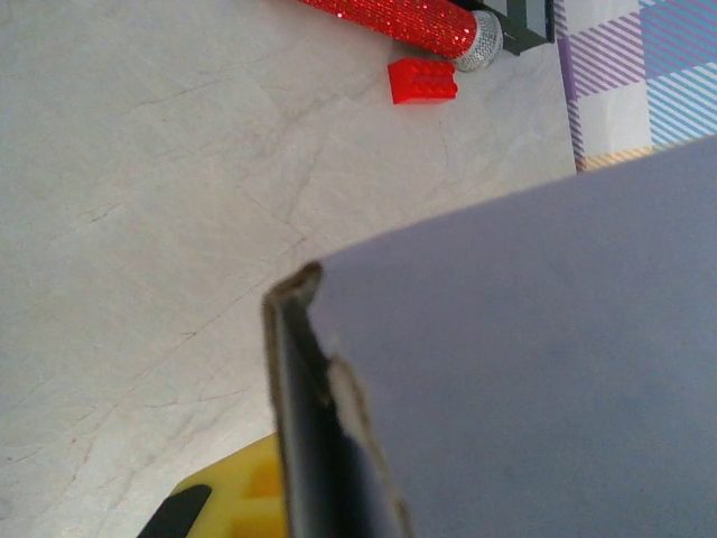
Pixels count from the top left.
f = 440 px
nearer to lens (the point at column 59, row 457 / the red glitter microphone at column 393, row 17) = The point at column 59, row 457
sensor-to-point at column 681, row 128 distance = 580 millimetres
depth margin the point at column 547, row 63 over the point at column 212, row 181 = 293 millimetres
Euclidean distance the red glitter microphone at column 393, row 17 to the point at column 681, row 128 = 486 millimetres
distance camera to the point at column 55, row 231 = 208 millimetres
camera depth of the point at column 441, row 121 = 407 millimetres
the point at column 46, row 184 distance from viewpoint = 205 millimetres
